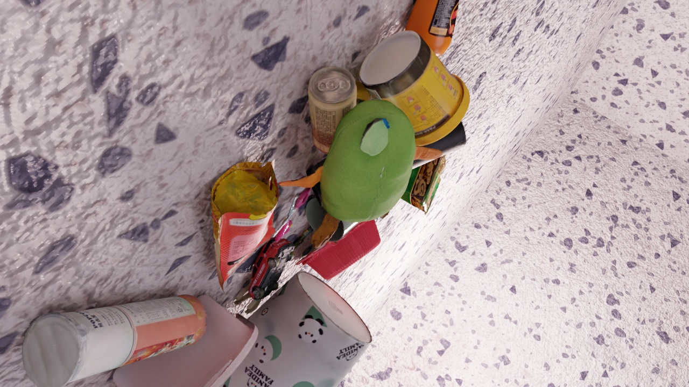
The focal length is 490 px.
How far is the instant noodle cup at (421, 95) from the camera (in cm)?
65.9
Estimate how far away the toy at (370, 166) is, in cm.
63.8
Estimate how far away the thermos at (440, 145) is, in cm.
74.5
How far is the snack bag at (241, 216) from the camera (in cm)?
64.8
